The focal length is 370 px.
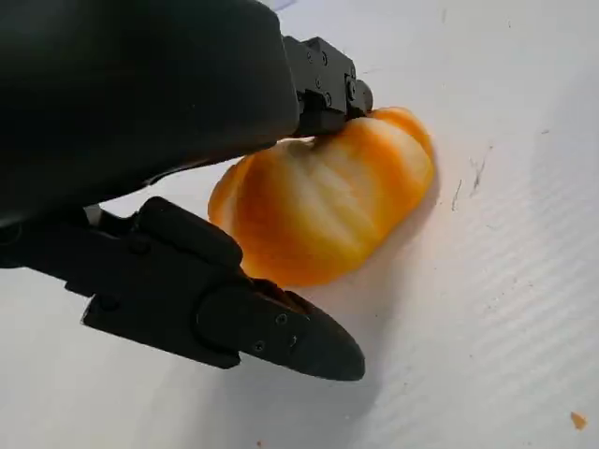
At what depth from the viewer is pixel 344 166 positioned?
5.57 inches

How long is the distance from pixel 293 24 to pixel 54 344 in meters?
0.393

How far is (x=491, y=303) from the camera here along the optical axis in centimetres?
12.6

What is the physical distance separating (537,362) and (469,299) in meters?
0.029

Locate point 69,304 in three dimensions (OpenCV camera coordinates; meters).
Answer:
(-0.167, 0.056, 0.260)

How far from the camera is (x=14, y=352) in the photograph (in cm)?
25.4

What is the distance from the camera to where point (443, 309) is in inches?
5.25

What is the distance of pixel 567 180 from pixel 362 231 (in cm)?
8.3

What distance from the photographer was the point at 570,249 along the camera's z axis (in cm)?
12.6

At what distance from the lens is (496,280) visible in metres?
0.131

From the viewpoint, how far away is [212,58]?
0.224ft

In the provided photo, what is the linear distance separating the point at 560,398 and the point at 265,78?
4.52 inches

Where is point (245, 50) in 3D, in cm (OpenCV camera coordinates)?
(-1.2, -3.5, 7.4)

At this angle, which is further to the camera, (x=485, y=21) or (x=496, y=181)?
(x=485, y=21)

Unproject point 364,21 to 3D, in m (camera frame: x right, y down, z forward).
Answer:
(0.055, -0.187, 0.333)

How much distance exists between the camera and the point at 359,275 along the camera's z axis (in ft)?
0.524

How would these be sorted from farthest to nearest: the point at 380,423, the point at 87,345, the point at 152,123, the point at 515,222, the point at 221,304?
the point at 87,345 → the point at 515,222 → the point at 380,423 → the point at 221,304 → the point at 152,123

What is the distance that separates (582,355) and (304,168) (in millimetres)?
105

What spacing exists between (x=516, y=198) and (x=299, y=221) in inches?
3.49

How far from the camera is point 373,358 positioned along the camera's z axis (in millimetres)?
133

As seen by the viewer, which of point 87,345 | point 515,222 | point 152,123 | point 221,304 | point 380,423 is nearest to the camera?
point 152,123

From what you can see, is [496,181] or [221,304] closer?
[221,304]

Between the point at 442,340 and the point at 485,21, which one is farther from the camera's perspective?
the point at 485,21
